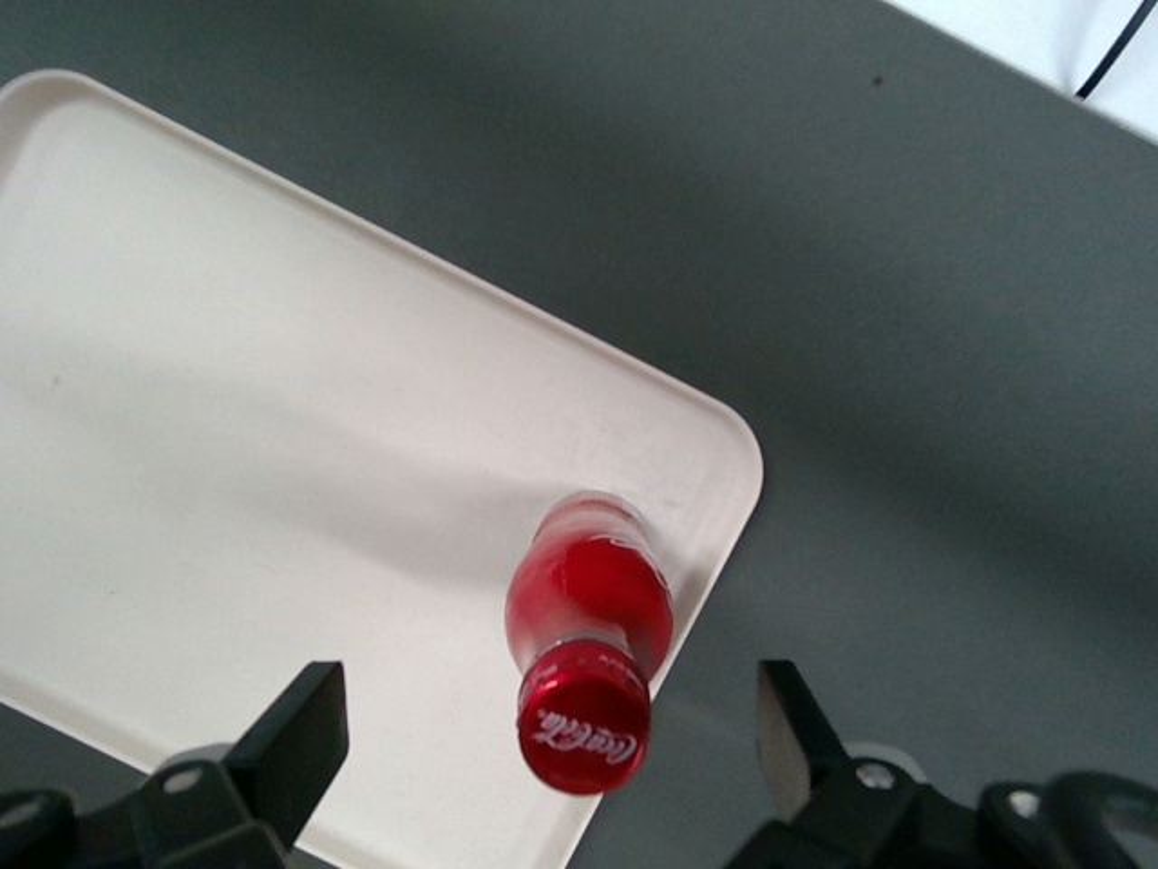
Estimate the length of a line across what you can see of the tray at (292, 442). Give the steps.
Actual size ≈ 27.3 cm
Opposite edges: (137, 766), (405, 242)
Size in the image = √((405 − 137)² + (766 − 242)²) = 589 px
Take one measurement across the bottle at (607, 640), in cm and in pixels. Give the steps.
Actual size ≈ 5.0 cm
Opposite edges: (510, 651), (672, 633)
Size in the image = √((672 − 510)² + (651 − 633)²) = 163 px
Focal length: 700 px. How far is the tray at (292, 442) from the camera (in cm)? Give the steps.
Depth = focal length × actual size ÷ size in the image = 700 × 27.3 ÷ 589 = 32.4 cm
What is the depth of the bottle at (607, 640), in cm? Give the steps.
Depth = focal length × actual size ÷ size in the image = 700 × 5.0 ÷ 163 = 21.5 cm
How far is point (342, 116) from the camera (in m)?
0.317
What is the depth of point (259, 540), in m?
0.320
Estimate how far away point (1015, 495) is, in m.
0.330
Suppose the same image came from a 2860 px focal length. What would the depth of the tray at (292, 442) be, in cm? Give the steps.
Depth = focal length × actual size ÷ size in the image = 2860 × 27.3 ÷ 589 = 132.6 cm
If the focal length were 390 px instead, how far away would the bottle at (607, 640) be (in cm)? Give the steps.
Depth = focal length × actual size ÷ size in the image = 390 × 5.0 ÷ 163 = 12.0 cm
